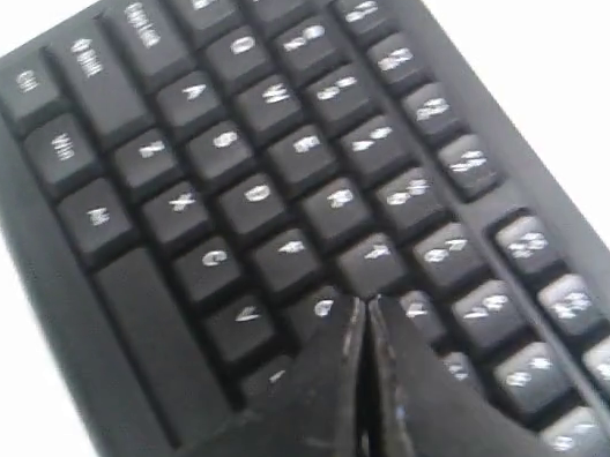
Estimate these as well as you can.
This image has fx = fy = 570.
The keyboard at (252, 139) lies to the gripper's left.
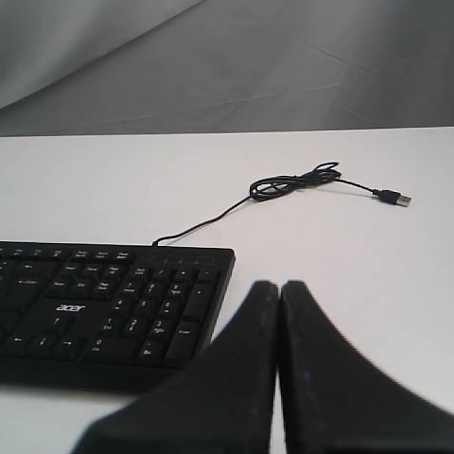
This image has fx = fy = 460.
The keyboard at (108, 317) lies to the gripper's left.
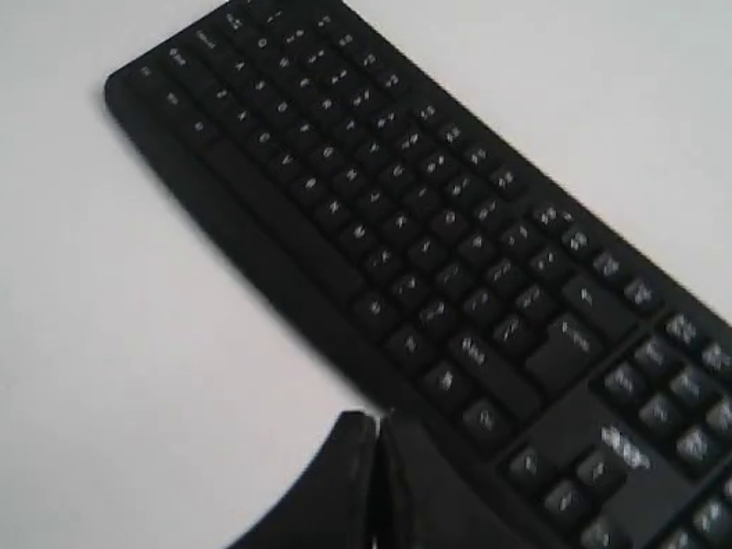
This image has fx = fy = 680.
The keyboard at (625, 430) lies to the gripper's right.
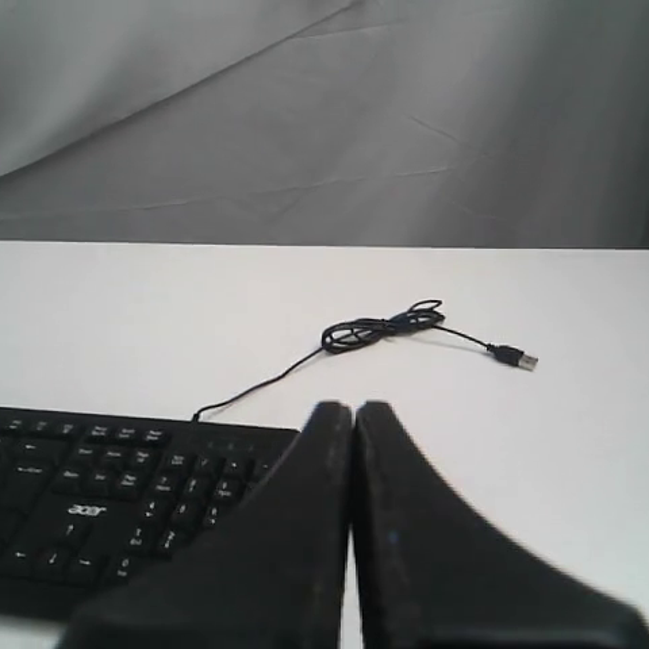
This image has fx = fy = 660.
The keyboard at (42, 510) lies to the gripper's left.
